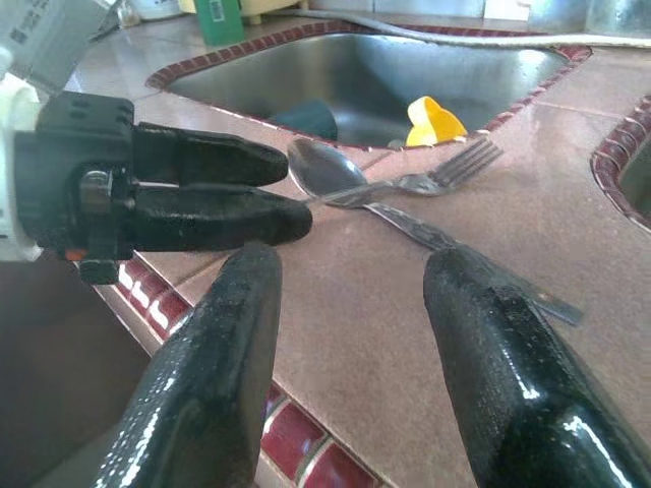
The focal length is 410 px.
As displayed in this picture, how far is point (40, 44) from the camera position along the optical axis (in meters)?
0.135

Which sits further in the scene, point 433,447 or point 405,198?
point 405,198

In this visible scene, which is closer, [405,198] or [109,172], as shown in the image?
[109,172]

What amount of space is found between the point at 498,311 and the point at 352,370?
3.12 inches

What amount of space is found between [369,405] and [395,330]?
30 millimetres

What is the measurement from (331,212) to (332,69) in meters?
0.497

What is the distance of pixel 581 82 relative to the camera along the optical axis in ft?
1.080

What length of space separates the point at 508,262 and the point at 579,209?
0.185 ft

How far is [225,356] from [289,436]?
75 mm

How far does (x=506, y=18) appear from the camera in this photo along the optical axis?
1.753 ft

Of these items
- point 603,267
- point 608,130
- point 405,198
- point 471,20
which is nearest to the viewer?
point 603,267

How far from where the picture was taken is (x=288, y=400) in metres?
0.132

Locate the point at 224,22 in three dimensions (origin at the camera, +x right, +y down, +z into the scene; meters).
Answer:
(-0.141, -0.302, 0.574)

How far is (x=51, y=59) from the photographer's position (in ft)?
0.456

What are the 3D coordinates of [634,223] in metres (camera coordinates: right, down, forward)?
(0.139, -0.006, 0.182)

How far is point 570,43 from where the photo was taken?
0.411 meters

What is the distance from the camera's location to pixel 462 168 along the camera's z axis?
9.31 inches

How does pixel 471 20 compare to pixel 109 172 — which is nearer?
pixel 109 172

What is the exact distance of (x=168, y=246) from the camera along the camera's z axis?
16.3 cm

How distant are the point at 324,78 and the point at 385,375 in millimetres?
597

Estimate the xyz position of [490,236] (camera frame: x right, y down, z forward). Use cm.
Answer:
(7.6, 0.0, 18.5)

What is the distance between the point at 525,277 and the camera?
0.163 meters

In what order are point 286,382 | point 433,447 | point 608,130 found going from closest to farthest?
1. point 433,447
2. point 286,382
3. point 608,130
